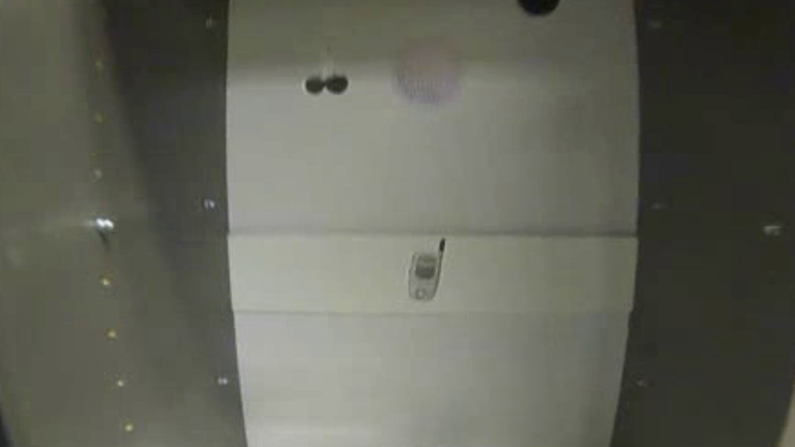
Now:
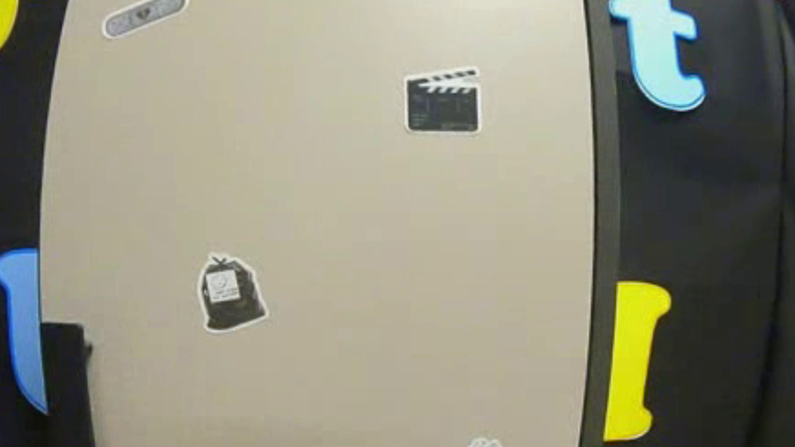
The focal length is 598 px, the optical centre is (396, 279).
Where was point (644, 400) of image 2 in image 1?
hidden
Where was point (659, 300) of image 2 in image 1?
hidden
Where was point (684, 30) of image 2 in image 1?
out of view
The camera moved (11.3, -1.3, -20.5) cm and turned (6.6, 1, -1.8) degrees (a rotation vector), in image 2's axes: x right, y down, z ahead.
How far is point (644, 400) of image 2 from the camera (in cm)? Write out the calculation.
In image 1: hidden, so can't triangulate
Depth ≈ 86.3 cm
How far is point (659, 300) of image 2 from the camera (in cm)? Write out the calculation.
In image 1: hidden, so can't triangulate
Depth ≈ 85.0 cm
